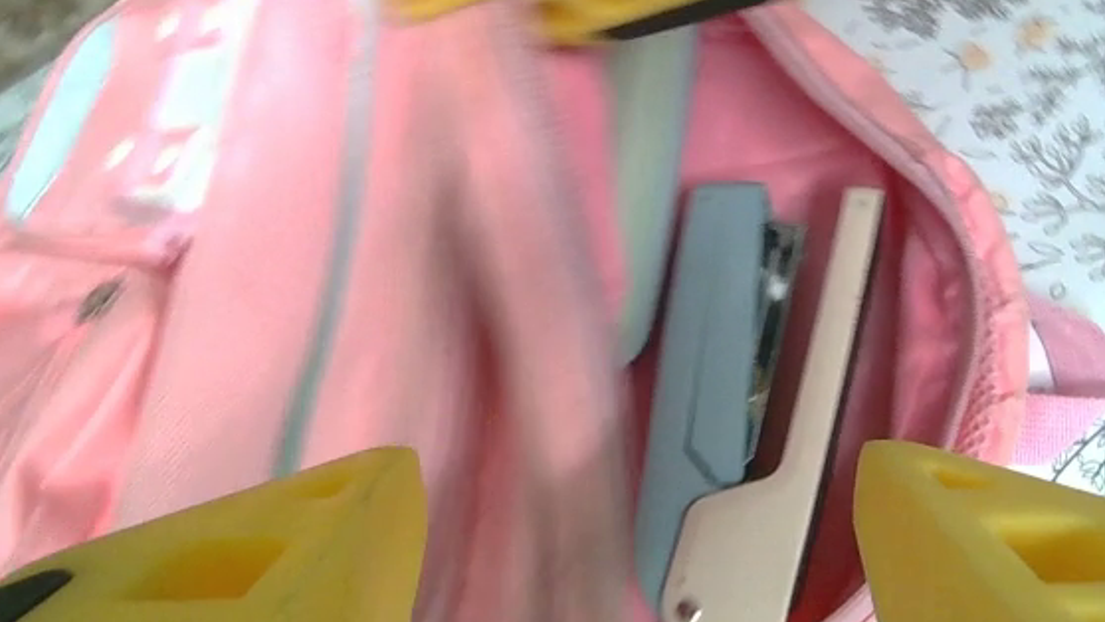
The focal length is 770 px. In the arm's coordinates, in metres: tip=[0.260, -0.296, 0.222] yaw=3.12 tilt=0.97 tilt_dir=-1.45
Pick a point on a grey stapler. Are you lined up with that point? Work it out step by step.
Grey stapler: pixel (707, 355)
Going straight down, the gripper lands at: (740, 560)
Gap right in the image ≈ -0.006 m
Gap up in the image ≈ 0.060 m
Image right, in the arm's axes = (cos(yaw), sin(yaw)) = (cos(3.12), sin(3.12)) = (-1.000, 0.022)
Image up, in the arm's axes = (-sin(yaw), cos(yaw)) = (-0.022, -1.000)
Move = gap right × image right + gap up × image up = -0.006 × (-1.000, 0.022) + 0.060 × (-0.022, -1.000) = (0.005, -0.060) m
New position = tip + move = (0.260, -0.296) + (0.005, -0.060) = (0.265, -0.356) m
Length of the move = √(0.005² + (-0.060)²) = 0.060 m
Lined up (within 0.02 m)? 0.060 ≥ 0.02, so no
